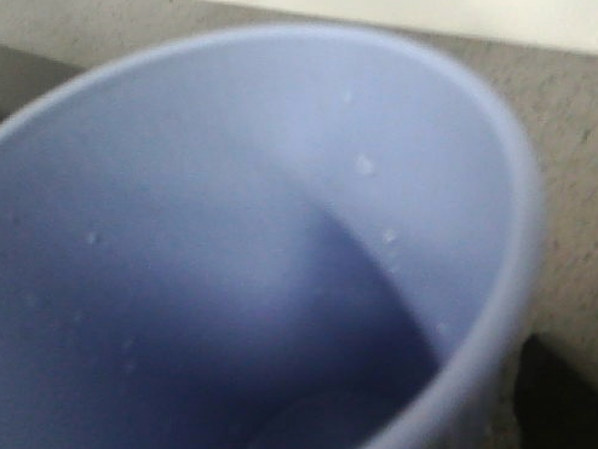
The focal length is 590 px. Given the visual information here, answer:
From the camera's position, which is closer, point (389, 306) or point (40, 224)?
point (40, 224)

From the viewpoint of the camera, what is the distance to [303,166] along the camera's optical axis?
0.115 metres

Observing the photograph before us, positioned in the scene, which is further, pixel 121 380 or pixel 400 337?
pixel 400 337

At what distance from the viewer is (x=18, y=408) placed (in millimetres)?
86

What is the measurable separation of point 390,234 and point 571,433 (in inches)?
1.72

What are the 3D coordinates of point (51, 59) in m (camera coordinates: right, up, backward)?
(-0.161, 0.107, -0.390)

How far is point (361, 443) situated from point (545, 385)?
6.7cm

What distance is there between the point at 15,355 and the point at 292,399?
0.086m

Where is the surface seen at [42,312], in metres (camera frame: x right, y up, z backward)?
(-0.040, -0.014, -0.095)

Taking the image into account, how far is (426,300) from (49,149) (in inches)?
2.86

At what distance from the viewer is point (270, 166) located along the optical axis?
0.116 m

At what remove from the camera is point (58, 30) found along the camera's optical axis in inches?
16.82

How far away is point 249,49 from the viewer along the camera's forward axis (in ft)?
0.341

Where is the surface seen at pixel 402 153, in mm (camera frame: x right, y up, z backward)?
(17, 12, -97)

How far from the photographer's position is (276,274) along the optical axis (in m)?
0.129

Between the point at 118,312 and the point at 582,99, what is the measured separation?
221 millimetres

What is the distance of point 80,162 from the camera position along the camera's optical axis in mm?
102

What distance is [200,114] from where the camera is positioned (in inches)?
4.34

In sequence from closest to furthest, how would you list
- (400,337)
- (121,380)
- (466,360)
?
(466,360), (121,380), (400,337)

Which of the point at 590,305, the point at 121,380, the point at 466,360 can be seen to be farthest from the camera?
the point at 590,305

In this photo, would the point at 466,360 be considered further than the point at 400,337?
No

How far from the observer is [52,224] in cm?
9.9

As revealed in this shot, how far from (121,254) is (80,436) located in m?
0.031
